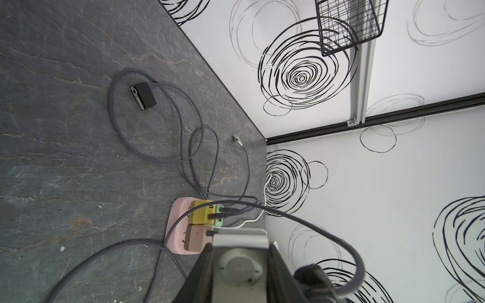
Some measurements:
The forward offset of the pink power strip seen at (178, 230) from the gripper's fingertips along the gripper's axis is 15.3 cm.
With respect to the gripper tips, the lateral displacement of the pink power strip seen at (178, 230) is 11.2 cm to the left.
